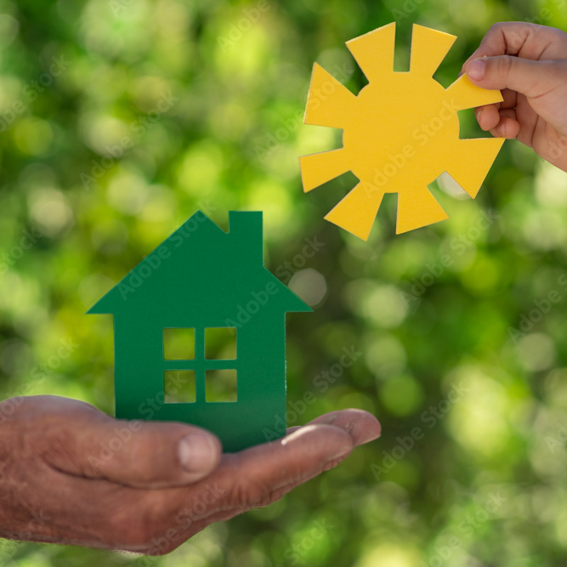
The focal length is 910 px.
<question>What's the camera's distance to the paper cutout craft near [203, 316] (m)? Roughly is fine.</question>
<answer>0.38 metres</answer>
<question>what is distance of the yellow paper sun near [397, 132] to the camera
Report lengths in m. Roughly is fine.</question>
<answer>0.40 metres</answer>
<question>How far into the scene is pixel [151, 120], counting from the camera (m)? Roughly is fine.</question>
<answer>0.55 metres</answer>
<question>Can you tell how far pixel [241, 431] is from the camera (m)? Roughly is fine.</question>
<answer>0.39 metres</answer>
